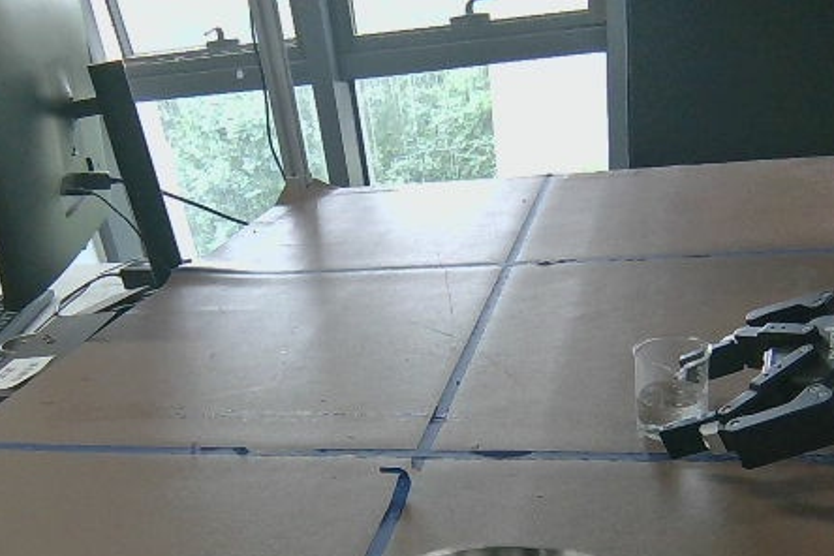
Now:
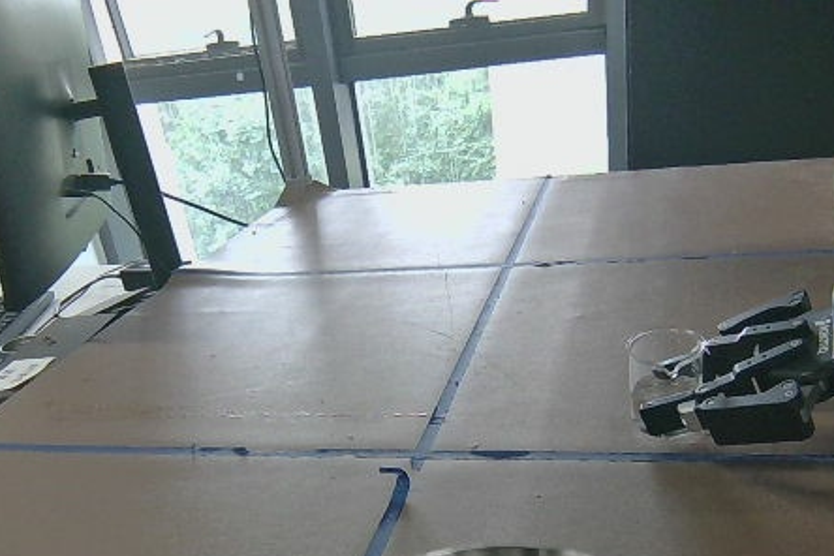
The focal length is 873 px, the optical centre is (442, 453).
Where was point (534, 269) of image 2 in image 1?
[535, 268]
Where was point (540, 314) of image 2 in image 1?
[541, 313]
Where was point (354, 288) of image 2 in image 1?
[354, 287]
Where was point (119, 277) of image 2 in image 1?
[119, 275]
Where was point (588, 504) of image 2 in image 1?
[590, 504]
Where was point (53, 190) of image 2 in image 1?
[53, 189]
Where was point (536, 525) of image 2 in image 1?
[537, 524]
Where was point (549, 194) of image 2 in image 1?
[550, 192]
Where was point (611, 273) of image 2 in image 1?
[612, 272]
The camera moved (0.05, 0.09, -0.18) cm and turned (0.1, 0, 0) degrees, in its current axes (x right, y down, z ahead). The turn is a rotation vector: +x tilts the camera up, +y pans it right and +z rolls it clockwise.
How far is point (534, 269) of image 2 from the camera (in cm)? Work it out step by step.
In image 1: (535, 268)
Lens distortion: small
Corrected for the turn = (535, 268) rotated by (-0.1, 0, 0) degrees = (535, 270)
Parallax in x = 535 - 534 = 1 px, too small to triangulate
Depth ≈ 91.4 cm
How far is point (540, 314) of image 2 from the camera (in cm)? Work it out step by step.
In image 1: (541, 313)
Lens distortion: small
Corrected for the turn = (541, 313) rotated by (-0.1, 0, 0) degrees = (541, 315)
Parallax in x = 541 - 540 = 1 px, too small to triangulate
Depth ≈ 80.1 cm
